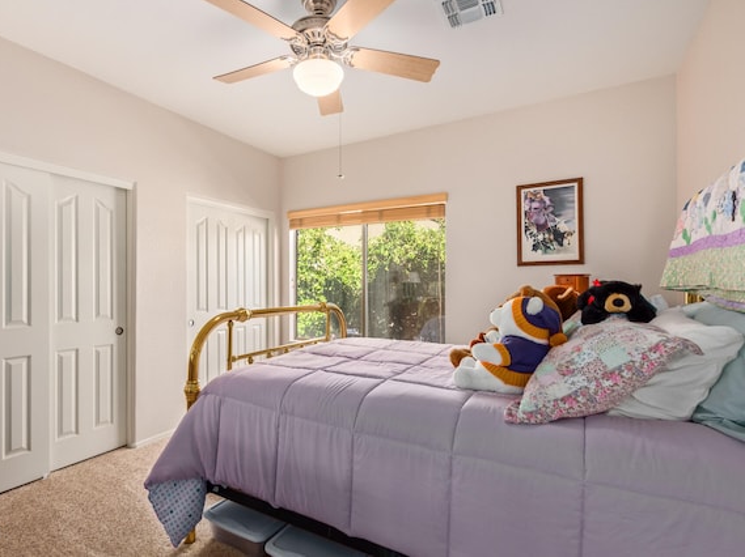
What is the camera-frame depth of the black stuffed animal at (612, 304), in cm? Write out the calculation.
Edges: (578, 309), (656, 307)
Real size across the line of sight ≈ 31.3 cm
Size in the image = sqrt((656 - 578)^2 + (309 - 307)^2) = 78 px
Focal length ≈ 410 px
Depth = focal length * real size / size in the image = 410 * 31.3 / 78 = 164.5 cm
